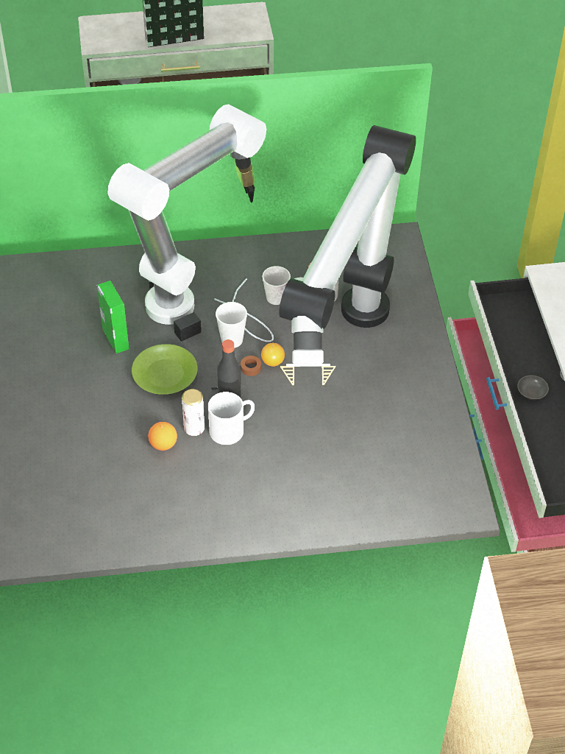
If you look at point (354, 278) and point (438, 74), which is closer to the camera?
point (354, 278)

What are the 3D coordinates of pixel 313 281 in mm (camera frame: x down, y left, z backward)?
(-233, -75, -3431)

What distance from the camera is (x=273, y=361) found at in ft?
12.23

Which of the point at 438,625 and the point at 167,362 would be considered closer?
the point at 167,362

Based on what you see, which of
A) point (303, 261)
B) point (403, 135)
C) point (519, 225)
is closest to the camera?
point (403, 135)

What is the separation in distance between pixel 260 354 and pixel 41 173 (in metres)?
0.80

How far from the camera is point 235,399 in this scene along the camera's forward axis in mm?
3576

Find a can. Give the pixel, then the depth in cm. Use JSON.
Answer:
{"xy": [193, 412], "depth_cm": 353.1}

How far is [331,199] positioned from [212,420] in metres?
0.91

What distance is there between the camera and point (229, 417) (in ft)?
11.96

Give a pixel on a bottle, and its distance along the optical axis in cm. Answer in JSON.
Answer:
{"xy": [229, 370], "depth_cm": 354.9}

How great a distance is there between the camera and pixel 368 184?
137.93 inches

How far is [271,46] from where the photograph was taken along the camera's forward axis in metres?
4.94

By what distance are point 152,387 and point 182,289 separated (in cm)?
28.6

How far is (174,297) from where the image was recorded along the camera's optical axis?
381.3cm

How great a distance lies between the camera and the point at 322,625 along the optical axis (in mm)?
4032

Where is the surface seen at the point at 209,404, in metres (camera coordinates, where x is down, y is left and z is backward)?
(0.070, 0.185, -3.542)

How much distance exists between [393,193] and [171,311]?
698 mm

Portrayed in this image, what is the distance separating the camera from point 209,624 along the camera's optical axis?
13.223 ft
